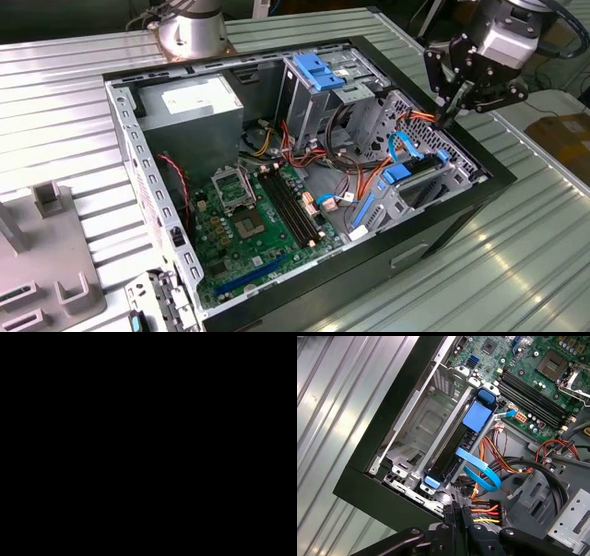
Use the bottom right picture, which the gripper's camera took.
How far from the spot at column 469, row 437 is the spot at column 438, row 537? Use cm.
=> 11.6 cm.
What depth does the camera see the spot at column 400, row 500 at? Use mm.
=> 180 mm.
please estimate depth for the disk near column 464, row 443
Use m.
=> 0.193 m.
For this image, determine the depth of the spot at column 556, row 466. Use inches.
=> 11.7 in.
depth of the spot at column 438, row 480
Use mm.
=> 195 mm.
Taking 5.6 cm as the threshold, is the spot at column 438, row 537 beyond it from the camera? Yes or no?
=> Yes.
